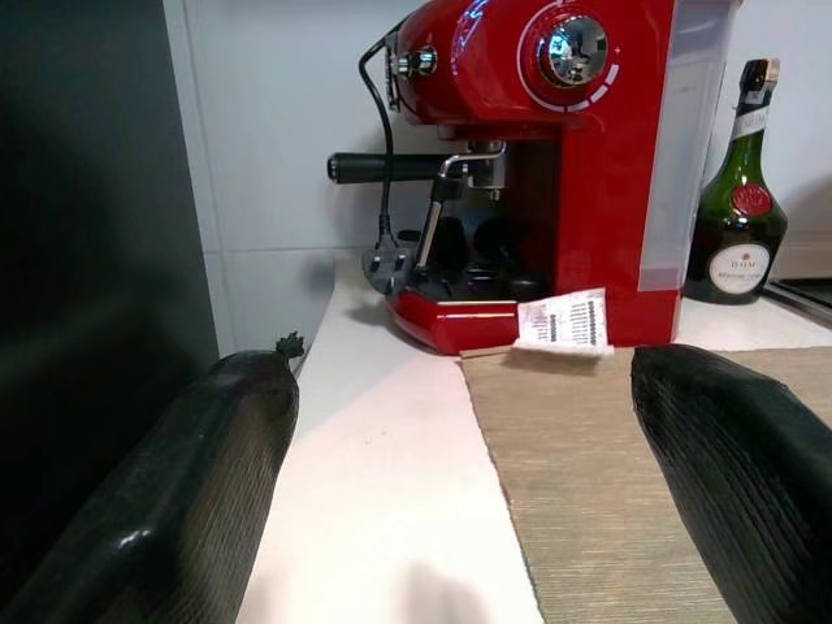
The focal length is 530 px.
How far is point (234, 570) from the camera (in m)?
0.071
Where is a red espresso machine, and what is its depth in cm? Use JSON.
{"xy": [579, 103], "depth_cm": 38.2}
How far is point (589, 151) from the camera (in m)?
0.396
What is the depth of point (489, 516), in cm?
25.0
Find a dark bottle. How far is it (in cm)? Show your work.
Location: (741, 221)
Opposite edges: (727, 304), (769, 59)
Size in the image = √((769 − 727)² + (304 − 59)²) = 249 px
Physical size ≈ 23.9 cm
Depth = focal length × physical size / size in the image = 530 × 23.9 / 249 = 50.9 cm
